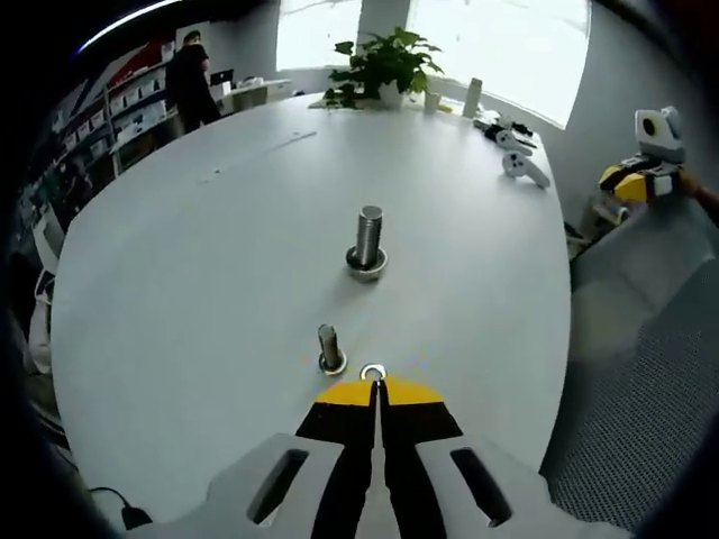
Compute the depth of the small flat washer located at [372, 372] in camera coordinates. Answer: Around 6.5 inches
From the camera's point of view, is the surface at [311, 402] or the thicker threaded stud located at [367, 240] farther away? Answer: The thicker threaded stud located at [367, 240]
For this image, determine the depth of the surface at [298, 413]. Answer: Around 5.5 inches
